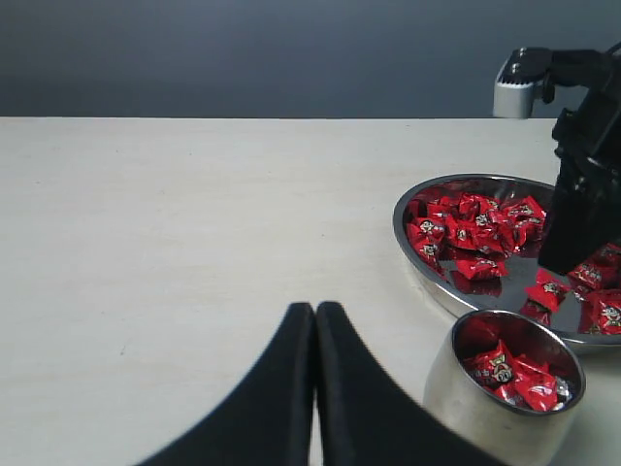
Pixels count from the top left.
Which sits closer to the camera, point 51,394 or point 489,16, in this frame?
point 51,394
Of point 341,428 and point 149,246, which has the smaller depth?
point 341,428
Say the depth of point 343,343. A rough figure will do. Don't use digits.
four inches
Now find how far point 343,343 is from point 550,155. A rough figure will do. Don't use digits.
twenty-eight inches
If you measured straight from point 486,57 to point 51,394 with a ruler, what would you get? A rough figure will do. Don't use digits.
thirty-seven inches
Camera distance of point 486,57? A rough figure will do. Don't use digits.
thirty-eight inches
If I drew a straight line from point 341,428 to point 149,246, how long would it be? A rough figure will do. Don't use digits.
sixteen inches
